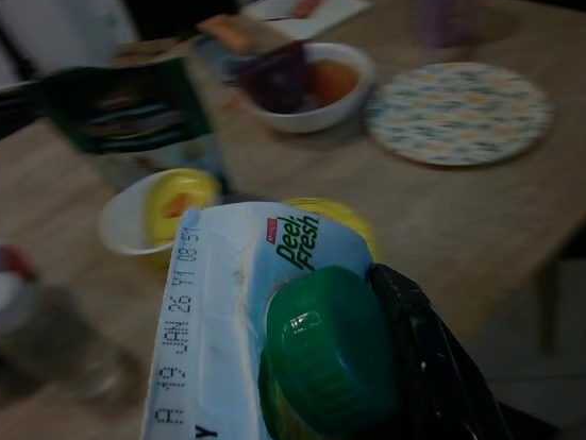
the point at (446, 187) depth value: 0.439 metres
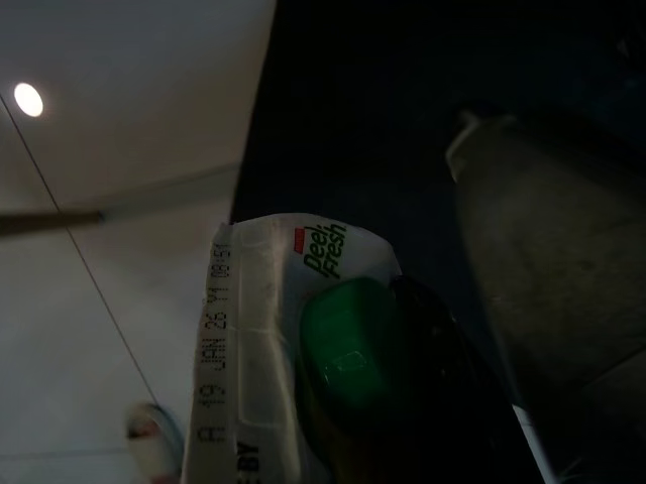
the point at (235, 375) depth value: 0.068 metres
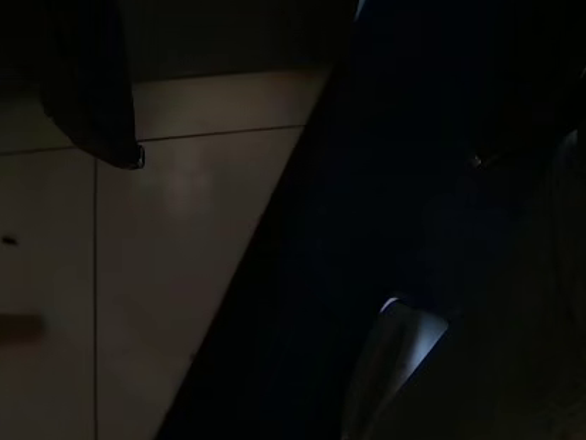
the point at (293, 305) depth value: 0.620 metres
